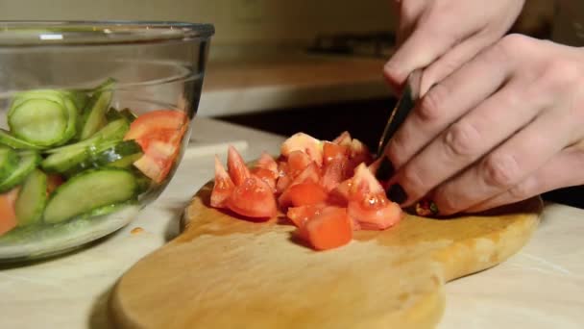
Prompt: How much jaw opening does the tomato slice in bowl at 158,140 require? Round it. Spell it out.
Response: three centimetres

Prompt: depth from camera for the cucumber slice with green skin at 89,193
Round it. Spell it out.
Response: fifty-two centimetres

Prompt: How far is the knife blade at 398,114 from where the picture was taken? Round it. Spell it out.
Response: sixty-two centimetres

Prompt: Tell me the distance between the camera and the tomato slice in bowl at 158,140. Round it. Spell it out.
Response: fifty-five centimetres

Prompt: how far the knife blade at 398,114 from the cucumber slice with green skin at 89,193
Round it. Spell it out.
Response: twenty-one centimetres

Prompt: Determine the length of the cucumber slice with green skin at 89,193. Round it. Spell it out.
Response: five centimetres

